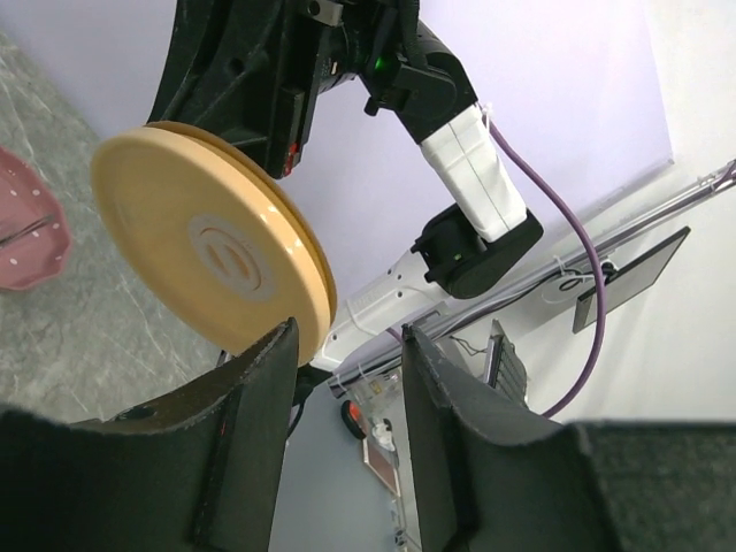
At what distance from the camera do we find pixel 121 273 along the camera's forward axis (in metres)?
0.573

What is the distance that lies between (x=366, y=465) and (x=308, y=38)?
0.869 metres

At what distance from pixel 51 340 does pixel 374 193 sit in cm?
55.4

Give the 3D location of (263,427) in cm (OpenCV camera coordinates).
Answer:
(-2.3, 3.3, 10.1)

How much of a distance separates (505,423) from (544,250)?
92.7 cm

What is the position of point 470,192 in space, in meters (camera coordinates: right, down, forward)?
(0.099, -0.082, 0.426)

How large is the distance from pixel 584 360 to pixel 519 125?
2.082 feet

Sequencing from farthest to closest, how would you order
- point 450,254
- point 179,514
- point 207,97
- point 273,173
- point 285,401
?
point 450,254
point 273,173
point 207,97
point 285,401
point 179,514

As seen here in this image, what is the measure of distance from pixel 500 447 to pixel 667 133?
1042 mm

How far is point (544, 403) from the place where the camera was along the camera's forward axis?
46.61 inches

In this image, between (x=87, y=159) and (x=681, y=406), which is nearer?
(x=87, y=159)

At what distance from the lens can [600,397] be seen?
1205 mm

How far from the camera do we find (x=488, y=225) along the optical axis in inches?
18.34

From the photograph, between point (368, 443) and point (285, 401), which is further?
point (368, 443)

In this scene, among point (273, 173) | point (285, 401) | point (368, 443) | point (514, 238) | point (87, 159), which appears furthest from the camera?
point (368, 443)

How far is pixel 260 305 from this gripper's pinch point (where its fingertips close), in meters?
0.051

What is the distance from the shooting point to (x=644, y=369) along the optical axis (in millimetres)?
1168

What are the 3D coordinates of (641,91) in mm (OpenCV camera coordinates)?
(502, -343, 814)

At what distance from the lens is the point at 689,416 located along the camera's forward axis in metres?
1.267

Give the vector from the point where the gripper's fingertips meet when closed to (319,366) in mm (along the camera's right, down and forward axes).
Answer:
(-55, 95, 435)

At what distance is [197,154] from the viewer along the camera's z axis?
0.456ft

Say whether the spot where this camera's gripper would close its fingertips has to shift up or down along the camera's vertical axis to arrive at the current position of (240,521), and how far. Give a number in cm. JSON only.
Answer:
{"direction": "down", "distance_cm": 2.9}

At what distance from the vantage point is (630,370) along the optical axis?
1167mm

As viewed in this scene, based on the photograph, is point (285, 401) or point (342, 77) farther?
point (342, 77)

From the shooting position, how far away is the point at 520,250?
49.3cm

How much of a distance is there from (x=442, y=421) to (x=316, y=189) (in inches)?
30.18

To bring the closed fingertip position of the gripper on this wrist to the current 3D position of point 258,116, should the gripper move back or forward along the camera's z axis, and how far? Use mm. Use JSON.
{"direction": "forward", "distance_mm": 82}
